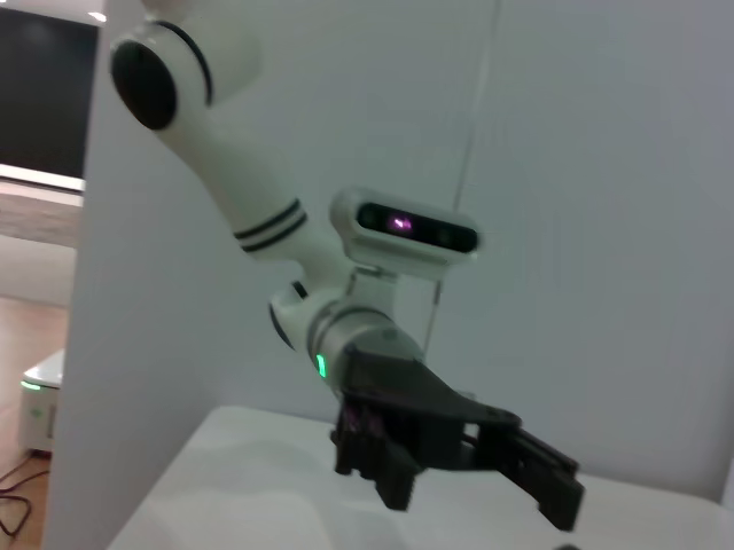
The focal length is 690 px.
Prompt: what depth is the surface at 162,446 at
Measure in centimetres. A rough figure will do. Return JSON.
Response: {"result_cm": 78}

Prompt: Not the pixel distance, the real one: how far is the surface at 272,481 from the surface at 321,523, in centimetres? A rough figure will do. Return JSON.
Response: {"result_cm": 7}

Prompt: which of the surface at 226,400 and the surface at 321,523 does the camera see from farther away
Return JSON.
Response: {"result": "surface at 226,400"}

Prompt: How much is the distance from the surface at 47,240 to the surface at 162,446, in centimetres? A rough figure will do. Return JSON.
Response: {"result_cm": 450}

